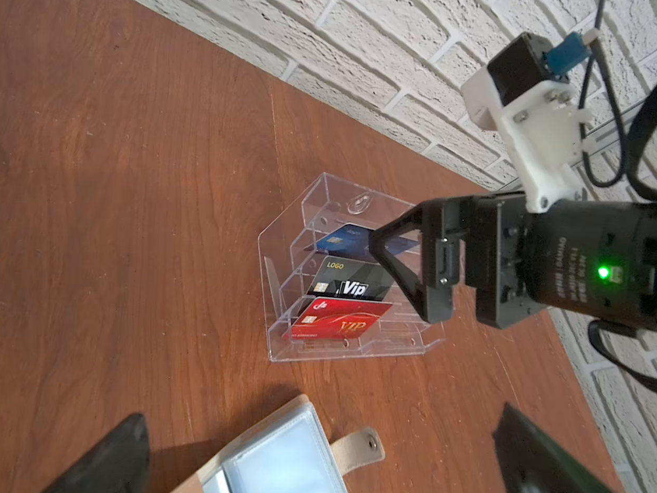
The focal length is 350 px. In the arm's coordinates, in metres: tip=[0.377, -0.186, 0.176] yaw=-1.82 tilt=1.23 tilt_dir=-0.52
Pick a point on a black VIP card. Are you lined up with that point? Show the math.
Black VIP card: pixel (345, 276)
Where the gripper would land if it went straight down: (147, 473)
Offset right in the picture ≈ 0.095 m
Offset up in the picture ≈ 0.119 m
Picture right, in the arm's axes = (cos(yaw), sin(yaw)) = (cos(-1.82), sin(-1.82)) = (-0.247, -0.969)
Picture up, in the arm's axes = (-sin(yaw), cos(yaw)) = (0.969, -0.247)
Move = offset right · picture right + offset up · picture up = 0.095 · (-0.247, -0.969) + 0.119 · (0.969, -0.247) = (0.092, -0.121) m
Goal = tip + move = (0.377, -0.186) + (0.092, -0.121) = (0.469, -0.307) m
Length of the move = √(0.092² + (-0.121)²) = 0.152 m
Lined up (within 0.02 m)? 0.152 ≥ 0.02, so no
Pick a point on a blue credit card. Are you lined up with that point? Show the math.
Blue credit card: pixel (345, 242)
Where the gripper would land if it went straight down: (147, 473)
Offset right in the picture ≈ 0.084 m
Offset up in the picture ≈ 0.137 m
Picture right, in the arm's axes = (cos(yaw), sin(yaw)) = (cos(-1.82), sin(-1.82)) = (-0.247, -0.969)
Picture up, in the arm's axes = (-sin(yaw), cos(yaw)) = (0.969, -0.247)
Move = offset right · picture right + offset up · picture up = 0.084 · (-0.247, -0.969) + 0.137 · (0.969, -0.247) = (0.112, -0.115) m
Goal = tip + move = (0.377, -0.186) + (0.112, -0.115) = (0.489, -0.301) m
Length of the move = √(0.112² + (-0.115)²) = 0.161 m
Lined up (within 0.02 m)? 0.161 ≥ 0.02, so no
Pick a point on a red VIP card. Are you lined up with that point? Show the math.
Red VIP card: pixel (335, 318)
Where the gripper would land if it went straight down: (147, 473)
Offset right in the picture ≈ 0.108 m
Offset up in the picture ≈ 0.101 m
Picture right, in the arm's axes = (cos(yaw), sin(yaw)) = (cos(-1.82), sin(-1.82)) = (-0.247, -0.969)
Picture up, in the arm's axes = (-sin(yaw), cos(yaw)) = (0.969, -0.247)
Move = offset right · picture right + offset up · picture up = 0.108 · (-0.247, -0.969) + 0.101 · (0.969, -0.247) = (0.071, -0.130) m
Goal = tip + move = (0.377, -0.186) + (0.071, -0.130) = (0.448, -0.316) m
Length of the move = √(0.071² + (-0.130)²) = 0.148 m
Lined up (within 0.02 m)? 0.148 ≥ 0.02, so no
